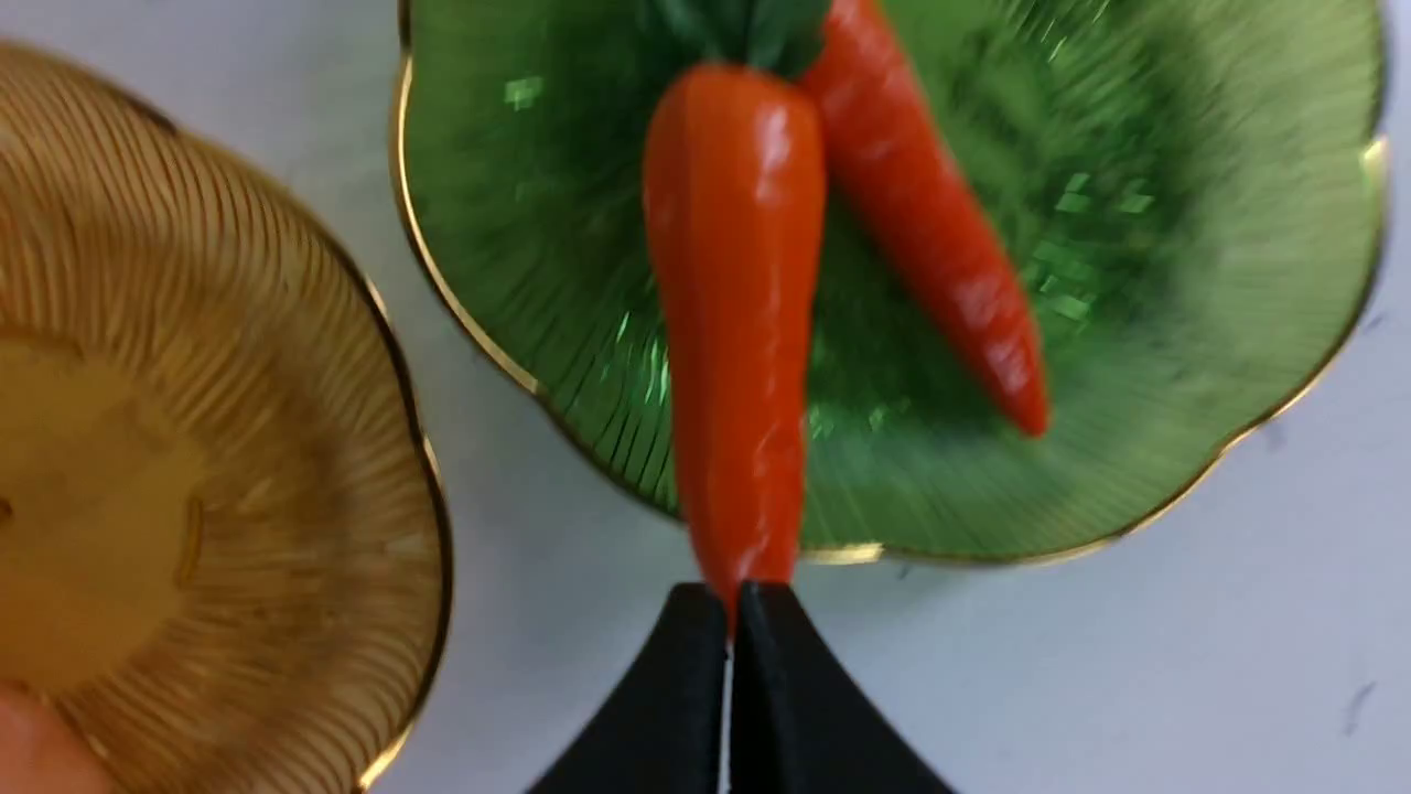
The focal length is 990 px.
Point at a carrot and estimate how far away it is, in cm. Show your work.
Pixel: (894, 169)
Opposite edges: (880, 246), (974, 198)
Apparent size = sqrt((974 - 880)**2 + (246 - 198)**2) = 106 px
Physical size ~ 2.7 cm
Depth = focal length * physical size / apparent size = 990 * 2.7 / 106 = 25.2 cm
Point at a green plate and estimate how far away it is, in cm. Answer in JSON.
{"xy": [1159, 122], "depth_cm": 29.1}
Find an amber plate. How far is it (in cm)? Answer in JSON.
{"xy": [227, 538], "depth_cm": 26.3}
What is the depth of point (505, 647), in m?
0.277
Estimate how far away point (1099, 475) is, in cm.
26.9
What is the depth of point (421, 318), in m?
0.276
